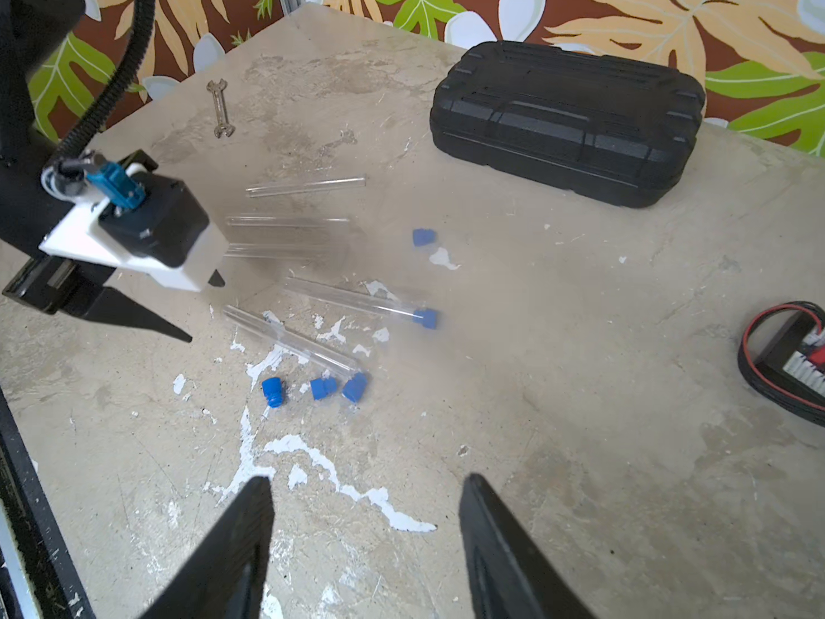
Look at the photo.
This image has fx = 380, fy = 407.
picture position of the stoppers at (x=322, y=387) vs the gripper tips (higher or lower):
higher
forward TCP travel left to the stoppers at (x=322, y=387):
7.1 inches
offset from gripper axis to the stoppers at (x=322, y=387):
1.4 inches left, 4.9 inches down
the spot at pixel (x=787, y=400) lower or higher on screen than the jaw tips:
higher
